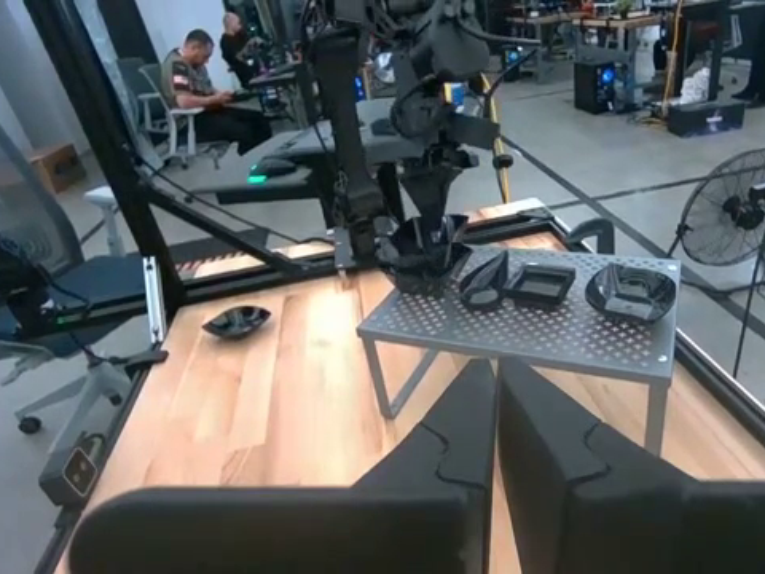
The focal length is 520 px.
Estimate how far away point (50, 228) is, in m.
1.990
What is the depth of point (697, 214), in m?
2.133
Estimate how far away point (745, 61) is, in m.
4.545
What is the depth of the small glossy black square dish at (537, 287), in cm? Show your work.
True size ≈ 6.3 cm
Opposite edges: (509, 282), (568, 289)
Apparent size = √((568 - 509)² + (289 - 282)²) = 59 px
Distance = focal length · true size / apparent size = 520 · 6.3 / 59 = 55.5 cm
